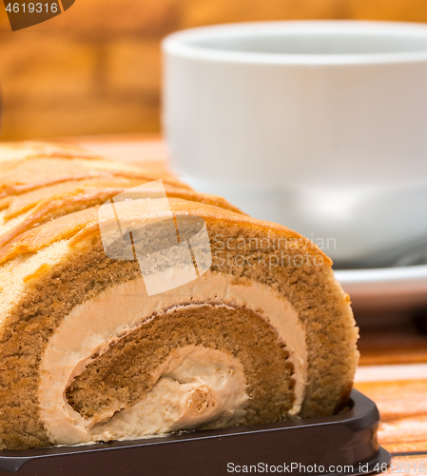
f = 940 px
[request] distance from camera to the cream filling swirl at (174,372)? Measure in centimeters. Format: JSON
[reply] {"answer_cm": 19.6}
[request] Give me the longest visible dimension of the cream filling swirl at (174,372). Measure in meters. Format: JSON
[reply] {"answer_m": 0.055}
